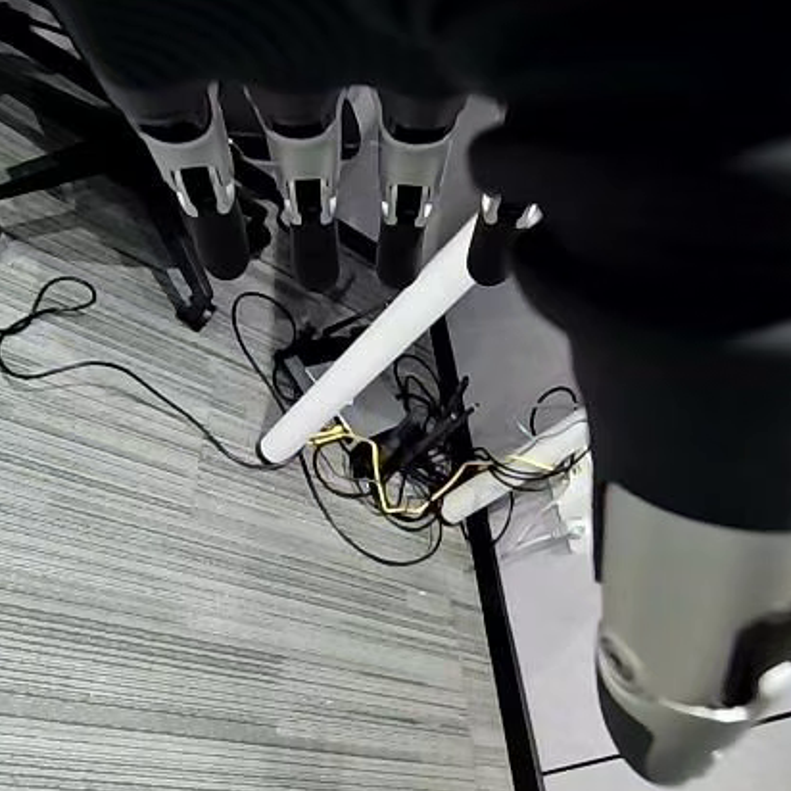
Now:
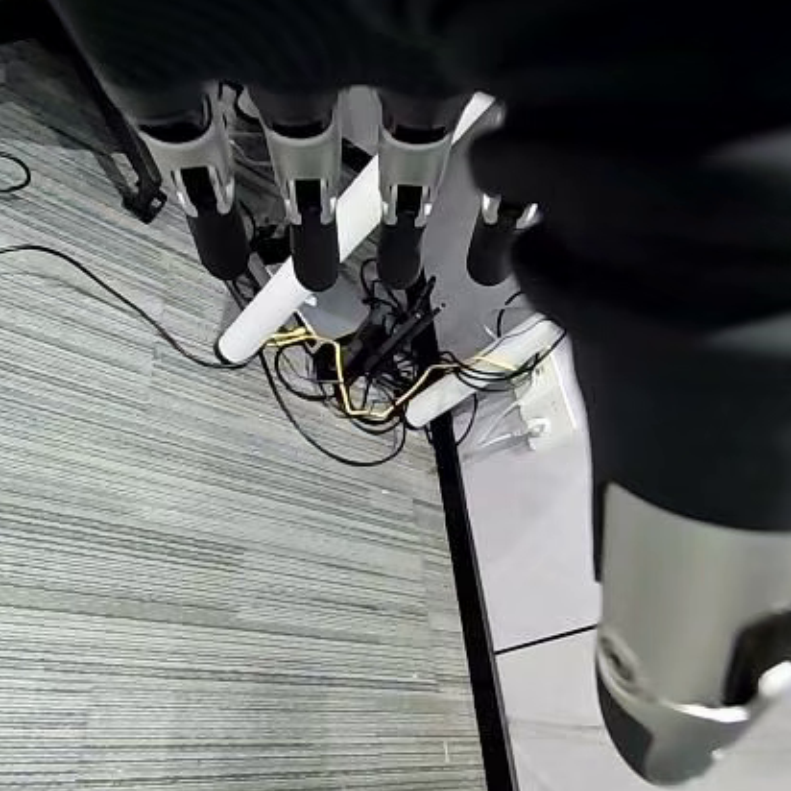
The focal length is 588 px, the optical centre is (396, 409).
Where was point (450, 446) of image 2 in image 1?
[487, 544]
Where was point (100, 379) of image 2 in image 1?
[150, 483]
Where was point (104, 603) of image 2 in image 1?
[145, 718]
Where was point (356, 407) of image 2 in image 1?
[392, 505]
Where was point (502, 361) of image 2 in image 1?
[537, 461]
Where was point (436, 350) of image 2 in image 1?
[470, 446]
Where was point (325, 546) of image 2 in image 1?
[363, 653]
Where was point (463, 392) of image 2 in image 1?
[499, 490]
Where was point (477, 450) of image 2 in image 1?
[515, 550]
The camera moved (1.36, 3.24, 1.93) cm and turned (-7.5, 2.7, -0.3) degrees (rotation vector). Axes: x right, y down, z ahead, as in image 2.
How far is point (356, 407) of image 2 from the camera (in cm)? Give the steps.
In image 1: (392, 505)
Lens distortion: small
With the camera's turn undone = (392, 505) rotated by (7.5, -2.7, 0.3) degrees = (364, 427)
Disparity in y = 427 - 407 = 20 px
Pixels from centre = 427 - 409 = 18 px
Depth = (focal length * move down - pixels from centre * move ahead) / disparity = (588 * 3.24 - 18 * 1.93) / 20 = (1905.12 - 34.74) / 20 = 1870.38 / 20 = 93.5 cm
